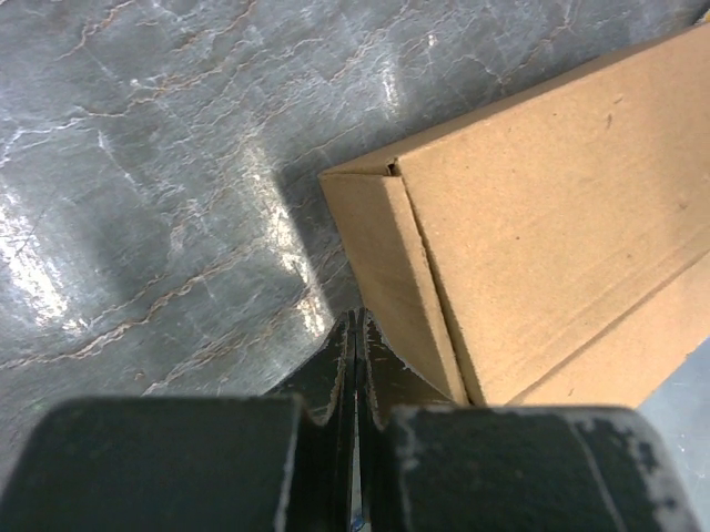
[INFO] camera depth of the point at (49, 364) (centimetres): 13.2
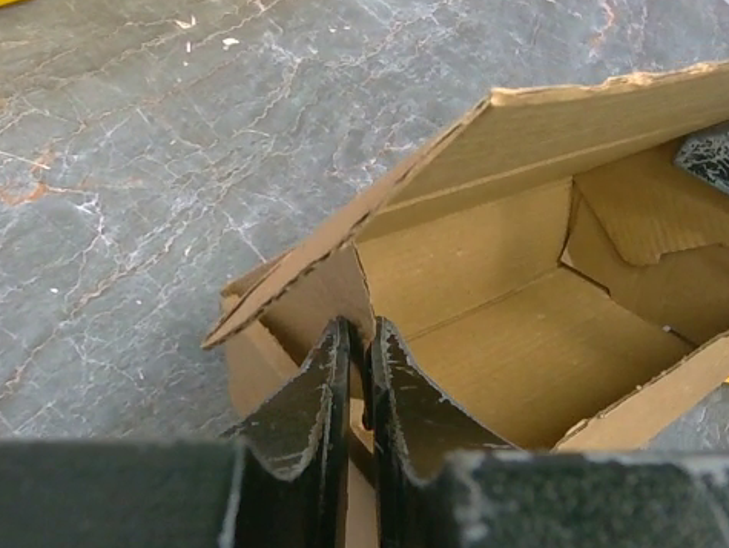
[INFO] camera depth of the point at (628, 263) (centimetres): 26.5
